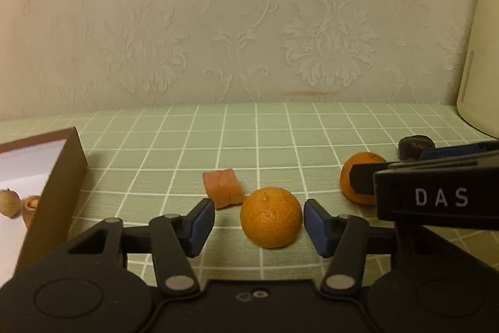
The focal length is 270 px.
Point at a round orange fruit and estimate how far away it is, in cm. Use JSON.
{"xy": [270, 216], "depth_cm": 15.7}
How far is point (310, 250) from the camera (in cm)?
16.6
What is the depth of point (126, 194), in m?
0.210
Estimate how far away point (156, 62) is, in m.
0.356
